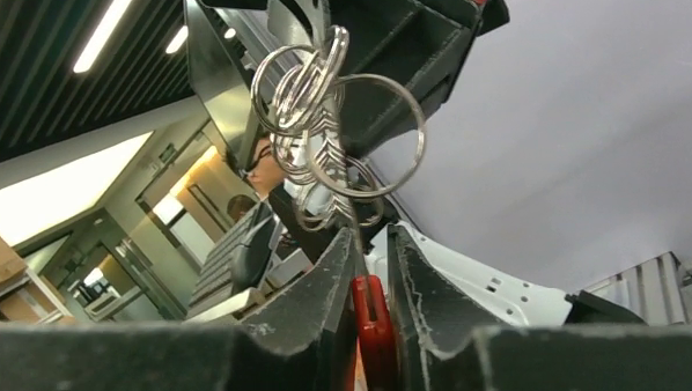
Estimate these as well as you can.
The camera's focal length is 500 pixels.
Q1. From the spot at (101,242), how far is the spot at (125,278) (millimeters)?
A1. I get 388 mm.

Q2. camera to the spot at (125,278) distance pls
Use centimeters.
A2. Depth: 467.0 cm.

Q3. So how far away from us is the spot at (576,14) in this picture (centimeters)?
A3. 58.4 cm, roughly.

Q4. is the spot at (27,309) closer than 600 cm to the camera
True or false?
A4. True.

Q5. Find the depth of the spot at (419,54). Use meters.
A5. It's roughly 0.209 m from the lens.

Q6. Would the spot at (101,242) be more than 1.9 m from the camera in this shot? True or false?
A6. True.

